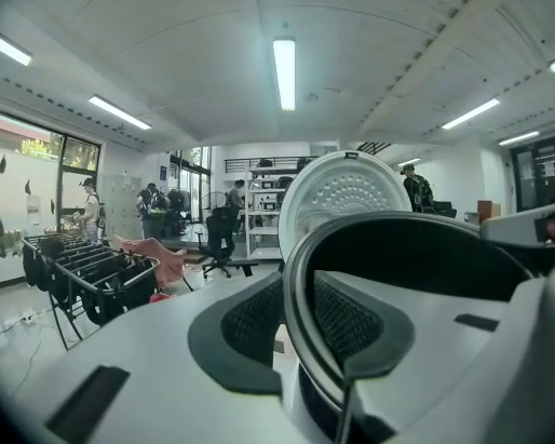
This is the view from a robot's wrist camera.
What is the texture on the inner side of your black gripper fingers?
A fine, bumpy grid texture

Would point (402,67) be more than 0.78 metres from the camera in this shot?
yes

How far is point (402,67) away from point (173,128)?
They're about 4.07 metres apart.

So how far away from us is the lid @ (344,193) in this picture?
It's 0.27 metres away.

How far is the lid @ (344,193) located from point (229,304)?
roughly 0.25 metres

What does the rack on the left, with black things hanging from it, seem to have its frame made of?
Dark metal

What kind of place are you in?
You are indoors, in a large white room that looks like a workshop or lab.

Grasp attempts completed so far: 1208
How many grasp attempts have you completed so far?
I have completed 1208 grasp attempts so far.

